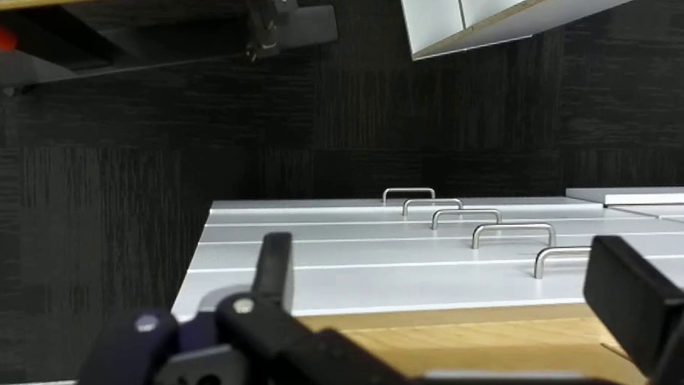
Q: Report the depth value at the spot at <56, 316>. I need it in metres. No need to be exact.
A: approximately 1.17 metres
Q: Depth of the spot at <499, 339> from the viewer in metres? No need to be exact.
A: approximately 0.39 metres
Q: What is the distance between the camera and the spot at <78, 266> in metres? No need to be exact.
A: approximately 1.17 metres
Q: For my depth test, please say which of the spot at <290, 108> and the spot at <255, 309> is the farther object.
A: the spot at <290, 108>
